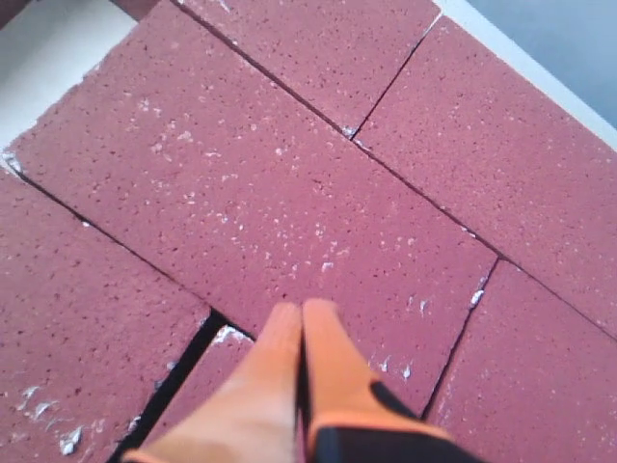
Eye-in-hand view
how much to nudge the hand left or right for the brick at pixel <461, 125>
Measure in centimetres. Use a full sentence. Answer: The side-to-side move that centers the gripper on the brick at pixel <461, 125> is 9.7 centimetres to the right.
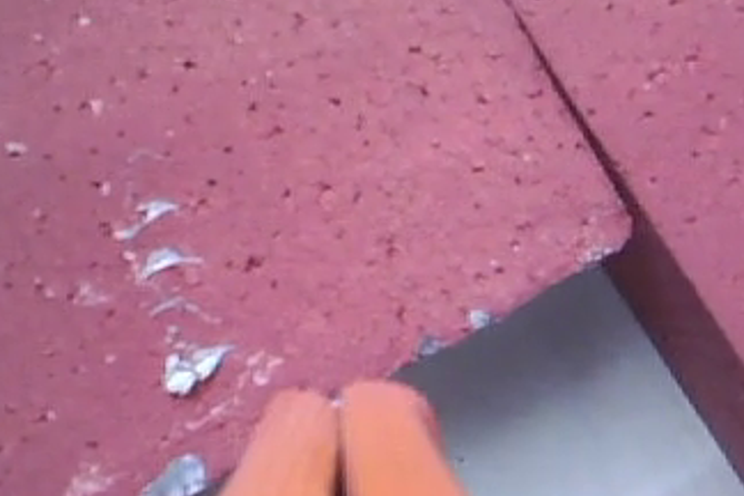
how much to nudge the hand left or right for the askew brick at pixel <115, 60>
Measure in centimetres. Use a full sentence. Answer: The side-to-side move that centers the gripper on the askew brick at pixel <115, 60> is 3.7 centimetres to the left.
